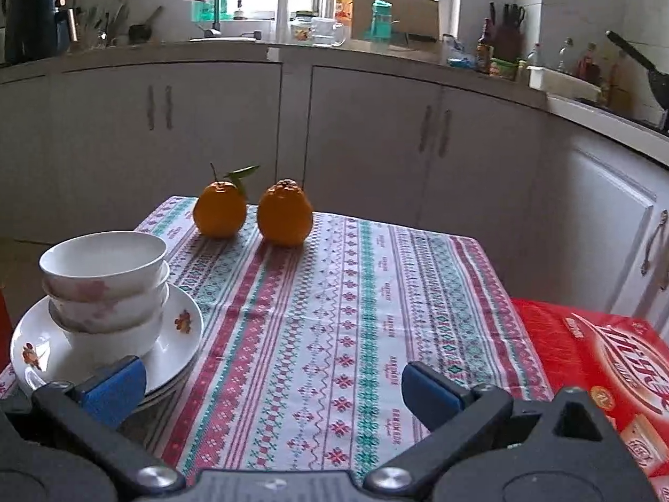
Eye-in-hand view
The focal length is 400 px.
What gripper opening do I need for the orange fruit seen at (284, 216), in millimeters?

76

Which of the orange fruit seen at (284, 216) or the white bowl seen at (112, 314) is the shorter distance from the camera?

white bowl

